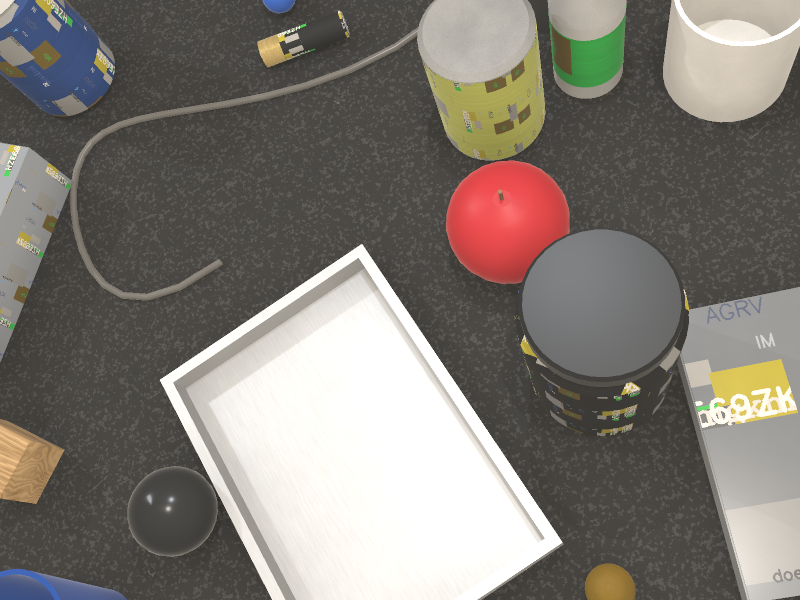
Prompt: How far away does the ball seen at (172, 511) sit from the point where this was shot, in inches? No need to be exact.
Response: Approx. 21 in

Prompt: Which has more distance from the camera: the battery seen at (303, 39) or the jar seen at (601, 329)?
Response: The battery

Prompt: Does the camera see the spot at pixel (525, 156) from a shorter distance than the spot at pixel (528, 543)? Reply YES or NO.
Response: NO

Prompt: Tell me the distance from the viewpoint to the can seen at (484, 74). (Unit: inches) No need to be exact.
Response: Approx. 20 in

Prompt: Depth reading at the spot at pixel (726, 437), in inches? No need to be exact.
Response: Approx. 20 in

